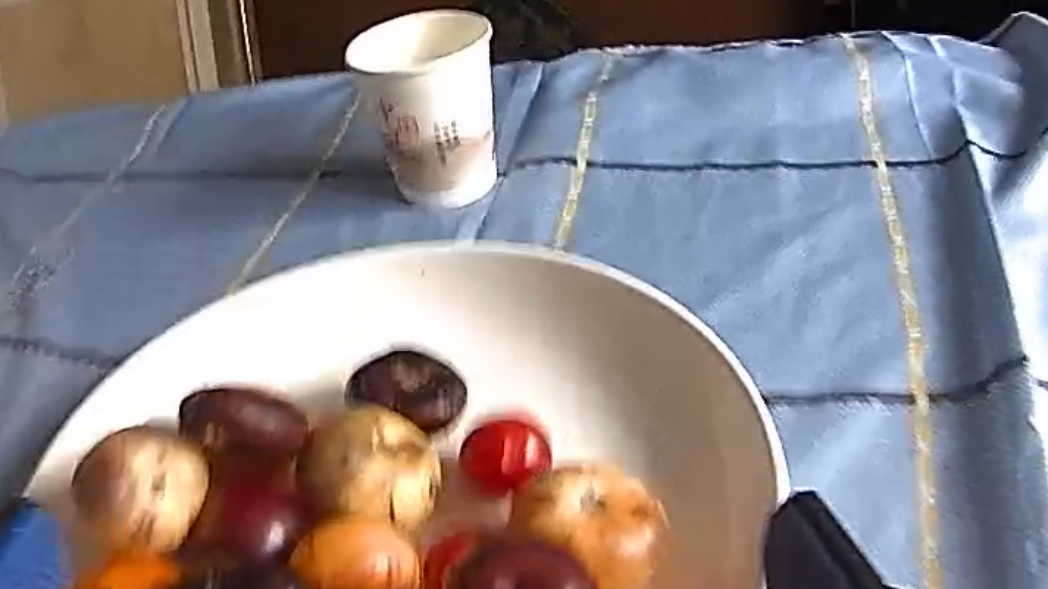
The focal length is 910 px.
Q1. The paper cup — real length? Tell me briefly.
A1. Maybe 0.103 m.

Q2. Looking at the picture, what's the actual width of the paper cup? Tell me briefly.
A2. Maybe 0.060 m.

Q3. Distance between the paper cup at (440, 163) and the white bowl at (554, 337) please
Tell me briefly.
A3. Looks like 0.139 m.

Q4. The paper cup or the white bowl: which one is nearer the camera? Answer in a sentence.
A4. That's the white bowl.

